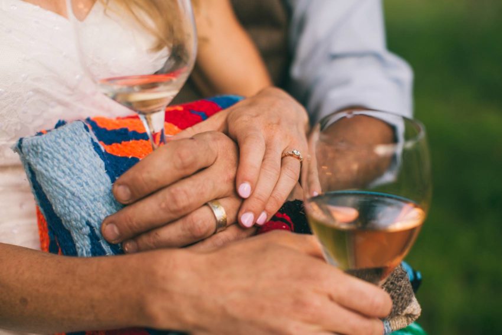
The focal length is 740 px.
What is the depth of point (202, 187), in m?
0.53
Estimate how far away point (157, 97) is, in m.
0.50
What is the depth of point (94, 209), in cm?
53.3
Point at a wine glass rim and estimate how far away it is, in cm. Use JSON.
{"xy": [382, 113], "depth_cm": 48.6}
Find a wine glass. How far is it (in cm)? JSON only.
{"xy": [367, 189], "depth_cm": 47.1}
